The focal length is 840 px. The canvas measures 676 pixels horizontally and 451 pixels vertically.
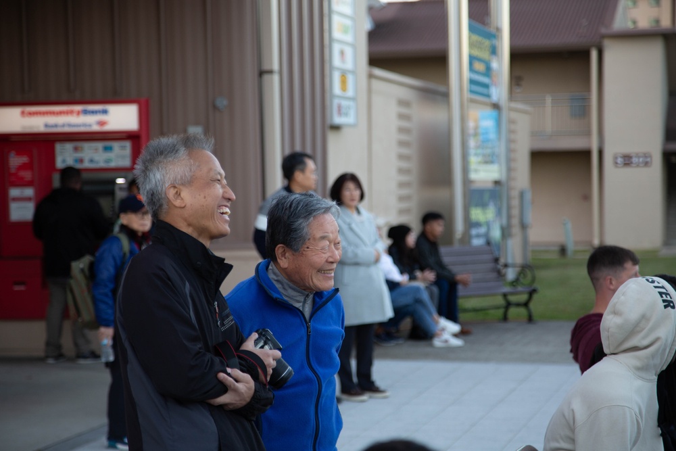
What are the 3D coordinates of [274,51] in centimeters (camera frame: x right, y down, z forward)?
(-60, -163, 783)

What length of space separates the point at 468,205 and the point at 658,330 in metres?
9.82

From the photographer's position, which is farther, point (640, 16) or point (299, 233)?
point (640, 16)

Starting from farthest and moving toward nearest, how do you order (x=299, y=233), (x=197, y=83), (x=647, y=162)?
(x=647, y=162) > (x=197, y=83) > (x=299, y=233)

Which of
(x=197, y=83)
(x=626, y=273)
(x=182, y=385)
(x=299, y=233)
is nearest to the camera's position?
(x=182, y=385)

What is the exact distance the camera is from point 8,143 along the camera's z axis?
8.16 meters

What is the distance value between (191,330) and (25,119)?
6.56 m

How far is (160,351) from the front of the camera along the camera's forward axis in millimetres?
2133

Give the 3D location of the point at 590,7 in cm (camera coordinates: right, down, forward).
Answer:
(890, -770, 2952)

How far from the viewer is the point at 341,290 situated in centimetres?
640

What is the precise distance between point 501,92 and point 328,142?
592cm

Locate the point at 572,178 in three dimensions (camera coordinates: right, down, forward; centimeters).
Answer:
(823, -164, 2942)

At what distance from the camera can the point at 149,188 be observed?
7.75 ft

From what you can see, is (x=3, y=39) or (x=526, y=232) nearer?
(x=3, y=39)

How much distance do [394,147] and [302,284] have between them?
8841 mm

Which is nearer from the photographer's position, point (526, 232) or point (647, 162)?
point (526, 232)

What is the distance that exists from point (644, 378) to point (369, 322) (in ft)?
12.2

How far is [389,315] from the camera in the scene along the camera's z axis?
21.7 feet

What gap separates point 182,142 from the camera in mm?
2395

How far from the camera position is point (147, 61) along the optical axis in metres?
8.06

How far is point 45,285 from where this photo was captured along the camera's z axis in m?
8.17

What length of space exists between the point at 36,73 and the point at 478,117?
23.9 feet

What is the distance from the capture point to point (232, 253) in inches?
312
